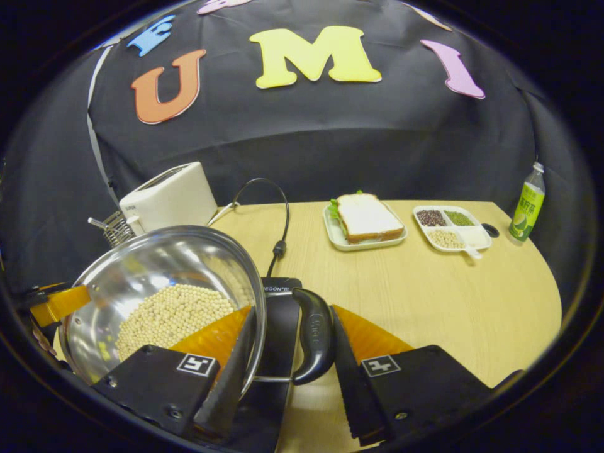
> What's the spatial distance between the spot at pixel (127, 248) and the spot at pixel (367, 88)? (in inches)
26.4 inches
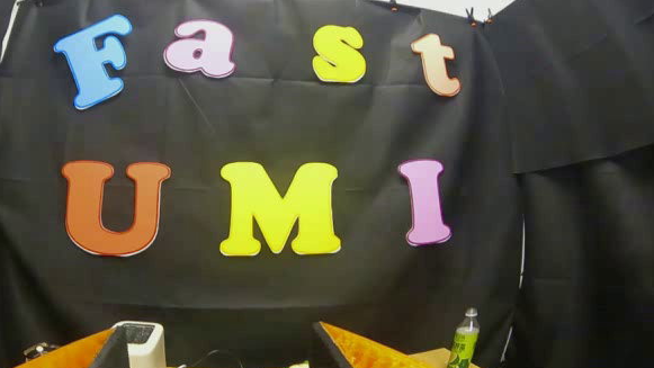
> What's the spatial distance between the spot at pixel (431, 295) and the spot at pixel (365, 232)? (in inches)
12.4 inches
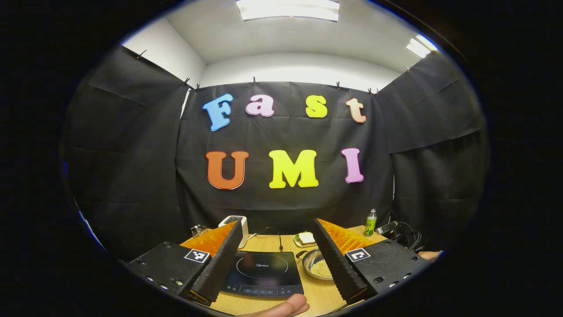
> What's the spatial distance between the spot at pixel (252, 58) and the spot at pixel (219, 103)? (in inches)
60.0 inches
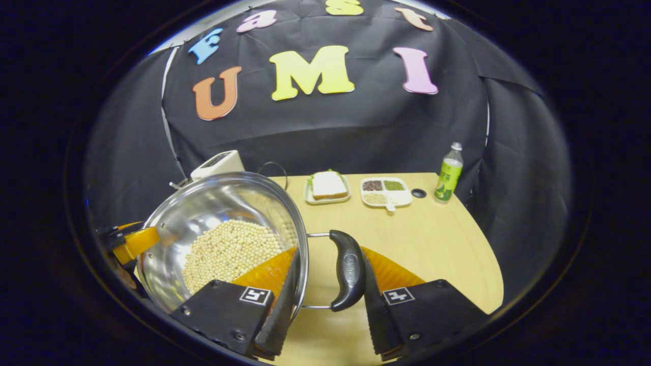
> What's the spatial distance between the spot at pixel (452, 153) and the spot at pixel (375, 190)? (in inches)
11.2 inches
